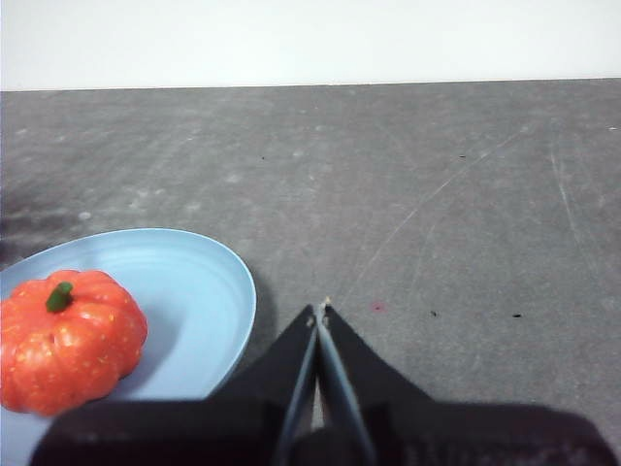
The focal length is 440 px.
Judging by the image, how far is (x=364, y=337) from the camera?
27.6 centimetres

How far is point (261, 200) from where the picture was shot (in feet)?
1.379

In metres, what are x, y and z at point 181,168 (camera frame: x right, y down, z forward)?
(-0.151, -0.070, 0.485)

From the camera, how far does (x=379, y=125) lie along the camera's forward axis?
559 mm

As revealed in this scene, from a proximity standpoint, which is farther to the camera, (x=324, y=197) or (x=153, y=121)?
(x=153, y=121)

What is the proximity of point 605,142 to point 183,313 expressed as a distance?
46.9cm

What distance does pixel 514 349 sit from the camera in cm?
26.2

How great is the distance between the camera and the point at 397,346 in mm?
269

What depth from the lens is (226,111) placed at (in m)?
0.636

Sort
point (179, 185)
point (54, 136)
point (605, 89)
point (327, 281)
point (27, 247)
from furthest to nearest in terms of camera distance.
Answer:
point (605, 89) → point (54, 136) → point (179, 185) → point (27, 247) → point (327, 281)

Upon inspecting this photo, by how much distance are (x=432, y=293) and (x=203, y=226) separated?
8.09 inches

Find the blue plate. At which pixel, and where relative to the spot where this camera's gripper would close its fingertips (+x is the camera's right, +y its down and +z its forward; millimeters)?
(193,282), offset (-91, 11, 185)

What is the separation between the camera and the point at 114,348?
0.756 ft

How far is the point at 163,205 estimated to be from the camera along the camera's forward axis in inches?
16.62

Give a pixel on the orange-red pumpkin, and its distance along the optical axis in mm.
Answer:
[66,337], 214 mm

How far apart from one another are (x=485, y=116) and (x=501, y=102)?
0.197 ft

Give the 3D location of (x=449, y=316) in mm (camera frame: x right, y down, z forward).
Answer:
(86, 56, 286)

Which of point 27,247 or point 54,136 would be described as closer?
point 27,247

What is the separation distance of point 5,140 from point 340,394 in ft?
2.173
